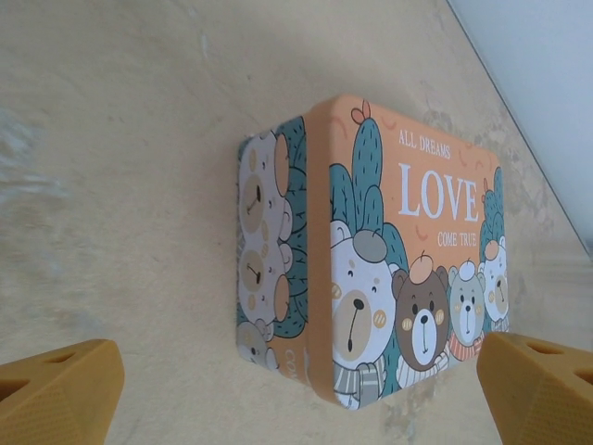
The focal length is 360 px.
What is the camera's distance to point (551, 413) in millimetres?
69

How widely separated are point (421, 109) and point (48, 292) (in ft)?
1.015

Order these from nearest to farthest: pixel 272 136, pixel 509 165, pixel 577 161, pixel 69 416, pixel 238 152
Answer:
1. pixel 69 416
2. pixel 272 136
3. pixel 238 152
4. pixel 509 165
5. pixel 577 161

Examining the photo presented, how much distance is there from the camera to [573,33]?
1.446ft

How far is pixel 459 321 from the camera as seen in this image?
7.94 inches

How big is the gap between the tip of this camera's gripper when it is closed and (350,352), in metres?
0.056

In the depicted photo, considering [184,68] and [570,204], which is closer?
[184,68]

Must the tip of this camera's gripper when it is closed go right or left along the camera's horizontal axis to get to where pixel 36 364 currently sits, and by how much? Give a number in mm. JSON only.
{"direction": "left", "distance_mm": 57}

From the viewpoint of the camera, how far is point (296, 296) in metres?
0.156

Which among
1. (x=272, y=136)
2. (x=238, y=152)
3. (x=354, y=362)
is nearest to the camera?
(x=354, y=362)

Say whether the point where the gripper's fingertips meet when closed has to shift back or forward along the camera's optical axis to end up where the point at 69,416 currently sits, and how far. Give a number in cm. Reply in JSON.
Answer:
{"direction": "back", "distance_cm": 1.9}

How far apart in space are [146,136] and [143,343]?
95 mm

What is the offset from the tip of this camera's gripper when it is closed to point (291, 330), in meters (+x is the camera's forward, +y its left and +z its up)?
(0.065, 0.003, -0.012)

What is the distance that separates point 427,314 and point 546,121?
0.553m

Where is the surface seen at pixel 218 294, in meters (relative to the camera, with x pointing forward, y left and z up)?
(0.188, 0.039, -0.037)

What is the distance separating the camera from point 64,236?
14.6 centimetres

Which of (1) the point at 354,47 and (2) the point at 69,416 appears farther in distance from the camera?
(1) the point at 354,47

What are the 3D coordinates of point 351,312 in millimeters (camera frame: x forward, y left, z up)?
(144, -23, -36)

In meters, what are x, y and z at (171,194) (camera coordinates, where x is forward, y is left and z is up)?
(0.175, 0.059, 0.014)

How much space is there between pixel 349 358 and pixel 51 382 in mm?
102

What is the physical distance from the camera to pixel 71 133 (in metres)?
0.149

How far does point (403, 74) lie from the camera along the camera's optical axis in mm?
312

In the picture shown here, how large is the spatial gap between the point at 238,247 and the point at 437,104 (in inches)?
10.26

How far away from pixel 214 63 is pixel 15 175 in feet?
0.356

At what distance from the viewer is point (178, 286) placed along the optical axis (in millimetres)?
175

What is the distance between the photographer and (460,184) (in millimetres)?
211
